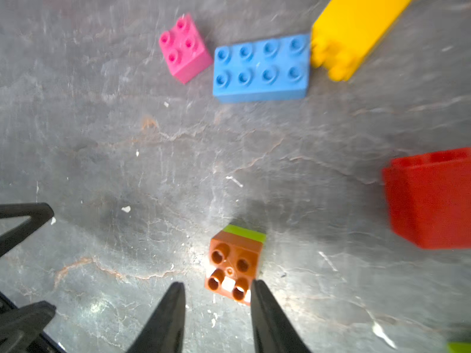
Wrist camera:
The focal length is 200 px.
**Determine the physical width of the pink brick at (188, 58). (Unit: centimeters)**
~3.2 centimeters

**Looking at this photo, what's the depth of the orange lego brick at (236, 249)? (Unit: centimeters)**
~12.2 centimeters

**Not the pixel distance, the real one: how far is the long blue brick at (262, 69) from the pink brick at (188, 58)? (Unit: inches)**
~2.3 inches

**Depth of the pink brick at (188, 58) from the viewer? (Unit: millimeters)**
~154 millimeters

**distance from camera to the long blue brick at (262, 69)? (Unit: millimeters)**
~134 millimeters

